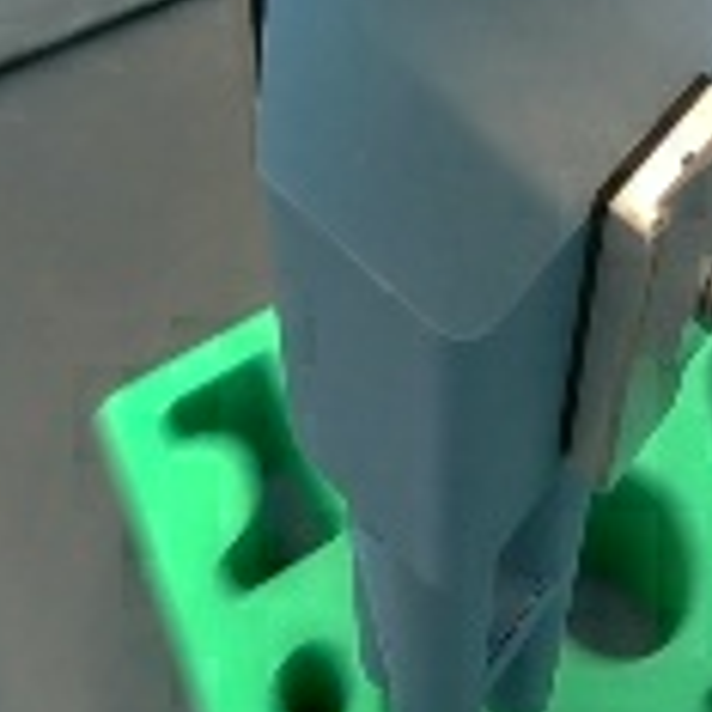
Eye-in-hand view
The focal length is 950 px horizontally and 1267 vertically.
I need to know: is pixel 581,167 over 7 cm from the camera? yes
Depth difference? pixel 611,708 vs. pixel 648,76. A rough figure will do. roughly 13 cm
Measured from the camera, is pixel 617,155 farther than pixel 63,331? no
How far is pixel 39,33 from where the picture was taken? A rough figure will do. roughly 48 cm
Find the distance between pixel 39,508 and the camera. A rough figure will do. roughly 35 cm
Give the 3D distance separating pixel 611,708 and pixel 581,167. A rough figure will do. roughly 17 cm
